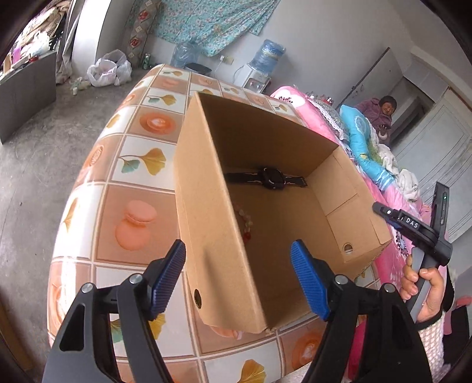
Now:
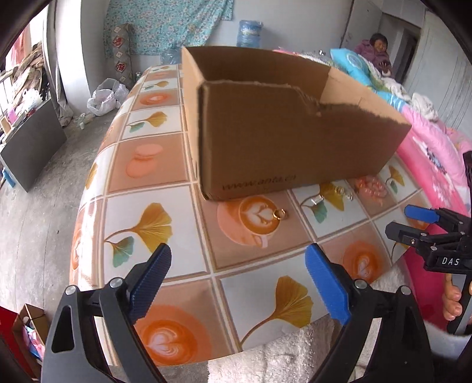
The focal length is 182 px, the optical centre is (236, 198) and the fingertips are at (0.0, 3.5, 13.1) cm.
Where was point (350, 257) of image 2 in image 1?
[299, 346]
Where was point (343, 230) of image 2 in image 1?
[299, 325]
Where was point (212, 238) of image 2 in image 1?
[200, 330]
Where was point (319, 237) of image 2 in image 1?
[280, 332]
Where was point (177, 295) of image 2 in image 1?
[170, 369]
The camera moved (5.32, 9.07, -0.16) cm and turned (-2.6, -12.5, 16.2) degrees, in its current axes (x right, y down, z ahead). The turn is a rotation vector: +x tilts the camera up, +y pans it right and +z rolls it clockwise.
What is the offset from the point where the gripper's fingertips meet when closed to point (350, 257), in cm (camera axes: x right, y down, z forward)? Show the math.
In image 1: (299, 346)
Lens distortion: too large to triangulate
Estimated depth ≈ 15.4 cm
Right of the camera ≈ 11.8 cm
Down from the camera ≈ 6.1 cm
Offset = (right, down, depth) − fingertips = (11.8, 6.1, 15.4) − (0.0, 3.5, 13.1) = (11.8, 2.6, 2.3) cm
Between the fingers? no
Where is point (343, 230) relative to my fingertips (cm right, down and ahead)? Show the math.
In image 1: (299, 325)
Lens distortion: too large to triangulate
Estimated depth ≈ 17.2 cm
Right of the camera ≈ 11.7 cm
Down from the camera ≈ 3.5 cm
Offset = (right, down, depth) − fingertips = (11.7, 3.5, 17.2) − (0.0, 3.5, 13.1) = (11.7, 0.0, 4.1) cm
Between the fingers? no
